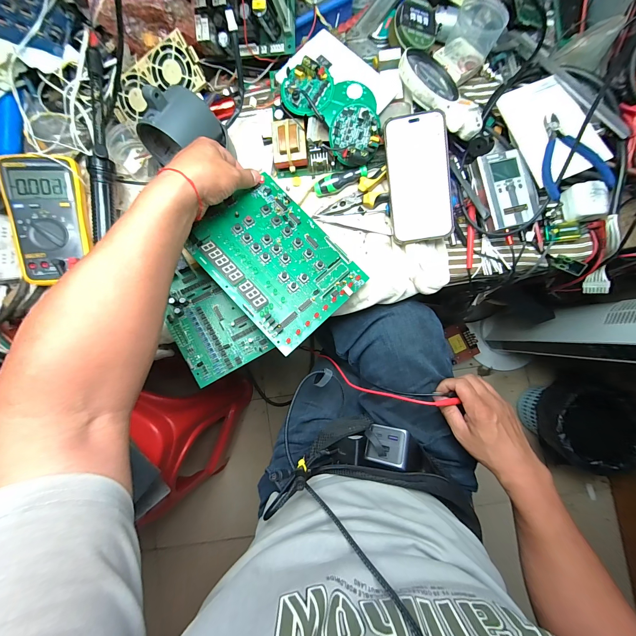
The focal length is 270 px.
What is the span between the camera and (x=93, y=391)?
0.203m

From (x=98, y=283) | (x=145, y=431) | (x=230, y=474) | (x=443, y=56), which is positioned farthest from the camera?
(x=230, y=474)

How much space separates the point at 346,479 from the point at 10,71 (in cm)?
71.5

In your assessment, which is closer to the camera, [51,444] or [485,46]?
[51,444]

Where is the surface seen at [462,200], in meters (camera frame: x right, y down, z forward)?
(0.204, -0.167, 0.387)

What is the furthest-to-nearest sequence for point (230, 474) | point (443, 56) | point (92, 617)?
point (230, 474)
point (443, 56)
point (92, 617)

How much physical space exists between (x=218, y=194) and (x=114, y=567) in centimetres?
31.7

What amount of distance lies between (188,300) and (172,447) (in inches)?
17.82

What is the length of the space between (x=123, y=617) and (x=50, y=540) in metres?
0.060

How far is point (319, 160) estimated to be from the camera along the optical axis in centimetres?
39.3

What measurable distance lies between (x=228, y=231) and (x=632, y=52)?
0.533m

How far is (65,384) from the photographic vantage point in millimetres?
188

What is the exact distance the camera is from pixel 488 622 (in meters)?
0.202

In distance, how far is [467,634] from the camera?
0.192m

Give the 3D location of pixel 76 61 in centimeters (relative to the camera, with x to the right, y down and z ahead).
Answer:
(-32.9, -35.0, 37.3)

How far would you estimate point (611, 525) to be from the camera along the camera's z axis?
0.973 metres

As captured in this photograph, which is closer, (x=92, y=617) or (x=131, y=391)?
(x=92, y=617)

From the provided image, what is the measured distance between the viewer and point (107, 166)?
367 mm

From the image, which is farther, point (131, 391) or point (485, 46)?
point (485, 46)

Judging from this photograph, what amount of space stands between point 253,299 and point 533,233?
398mm

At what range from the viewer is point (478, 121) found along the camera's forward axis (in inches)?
14.12

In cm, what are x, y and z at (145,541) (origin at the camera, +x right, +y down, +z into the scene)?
(-59.7, 77.3, 94.6)

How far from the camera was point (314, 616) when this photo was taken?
17.8 centimetres
